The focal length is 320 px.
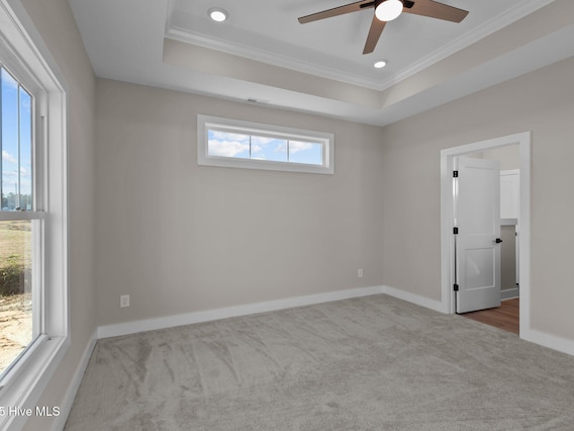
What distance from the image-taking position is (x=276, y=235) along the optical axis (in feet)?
13.7

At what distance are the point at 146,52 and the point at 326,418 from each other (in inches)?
124

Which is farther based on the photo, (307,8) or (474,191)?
(474,191)

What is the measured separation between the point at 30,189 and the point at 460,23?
11.5 ft

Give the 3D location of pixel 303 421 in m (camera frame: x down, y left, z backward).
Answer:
(1.25, -0.10, -1.92)

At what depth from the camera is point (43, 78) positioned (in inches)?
69.2

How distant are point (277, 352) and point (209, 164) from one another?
7.17ft

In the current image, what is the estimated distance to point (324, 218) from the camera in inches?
178

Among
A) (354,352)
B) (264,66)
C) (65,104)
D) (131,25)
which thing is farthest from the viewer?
(264,66)

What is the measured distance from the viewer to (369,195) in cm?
489

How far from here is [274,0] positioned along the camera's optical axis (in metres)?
2.55

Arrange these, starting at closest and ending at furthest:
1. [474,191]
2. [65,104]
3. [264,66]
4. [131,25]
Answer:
[65,104] → [131,25] → [264,66] → [474,191]

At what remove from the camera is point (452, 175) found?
4000 mm

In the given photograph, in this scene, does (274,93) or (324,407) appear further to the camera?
(274,93)

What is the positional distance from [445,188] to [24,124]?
4.11 metres

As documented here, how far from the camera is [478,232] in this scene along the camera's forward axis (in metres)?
4.19

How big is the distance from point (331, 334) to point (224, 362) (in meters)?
1.17

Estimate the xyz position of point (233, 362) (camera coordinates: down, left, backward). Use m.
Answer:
(1.24, 0.45, -2.68)

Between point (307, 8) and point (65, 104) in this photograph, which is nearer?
point (65, 104)

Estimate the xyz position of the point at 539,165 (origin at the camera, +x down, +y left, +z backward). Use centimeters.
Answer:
(-48, -244, -304)

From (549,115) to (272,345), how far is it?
3398mm

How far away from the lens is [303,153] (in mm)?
4431

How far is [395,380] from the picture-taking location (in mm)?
2374
